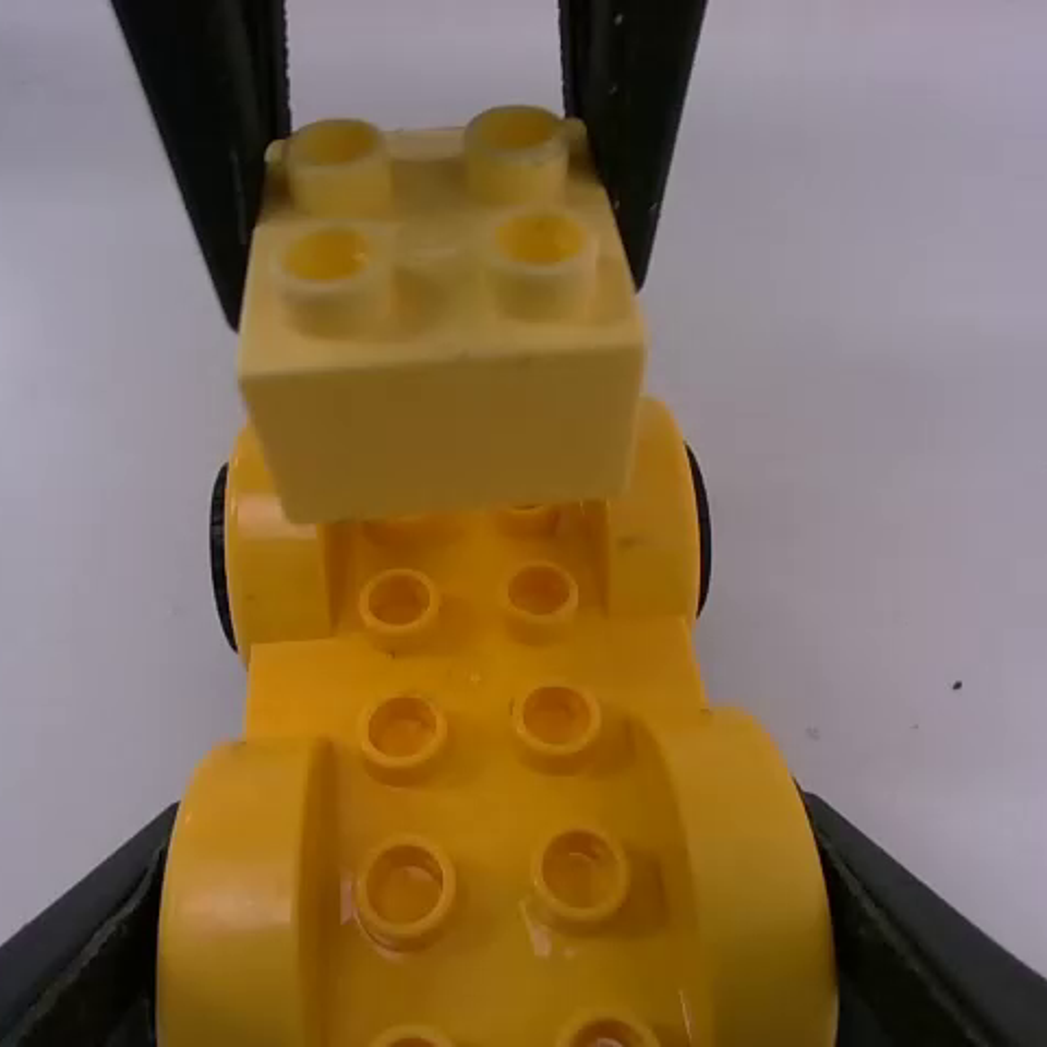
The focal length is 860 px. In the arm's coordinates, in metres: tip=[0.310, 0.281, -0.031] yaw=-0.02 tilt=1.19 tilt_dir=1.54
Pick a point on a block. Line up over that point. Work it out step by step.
Block: at (448, 417)
Going straight down, the gripper lands at: (499, 846)
Gap right in the image ≈ -0.005 m
Gap up in the image ≈ 0.017 m
Image right, in the arm's axes = (cos(yaw), sin(yaw)) = (cos(-0.02), sin(-0.02)) = (1.000, -0.020)
Image up, in the arm's axes = (-sin(yaw), cos(yaw)) = (0.020, 1.000)
Move = gap right · image right + gap up · image up = -0.005 · (1.000, -0.020) + 0.017 · (0.020, 1.000) = (-0.005, 0.017) m
Target = tip + move = (0.310, 0.281) + (-0.005, 0.017) = (0.305, 0.298) m
Length of the move = √((-0.005)² + 0.017²) = 0.018 m
Already lined up (within 0.02 m)? 0.018 < 0.02, so yes
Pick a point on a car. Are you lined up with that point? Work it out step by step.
Car: at (476, 666)
Going straight down, the gripper lands at: (499, 846)
Gap right in the image ≈ -0.003 m
Gap up in the image ≈ 0.016 m
Image right, in the arm's axes = (cos(yaw), sin(yaw)) = (cos(-0.02), sin(-0.02)) = (1.000, -0.020)
Image up, in the arm's axes = (-sin(yaw), cos(yaw)) = (0.020, 1.000)
Move = gap right · image right + gap up · image up = -0.003 · (1.000, -0.020) + 0.016 · (0.020, 1.000) = (-0.003, 0.016) m
Target = tip + move = (0.310, 0.281) + (-0.003, 0.016) = (0.307, 0.297) m
Length of the move = √((-0.003)² + 0.016²) = 0.016 m
Lined up (within 0.02 m)? 0.016 < 0.02, so yes
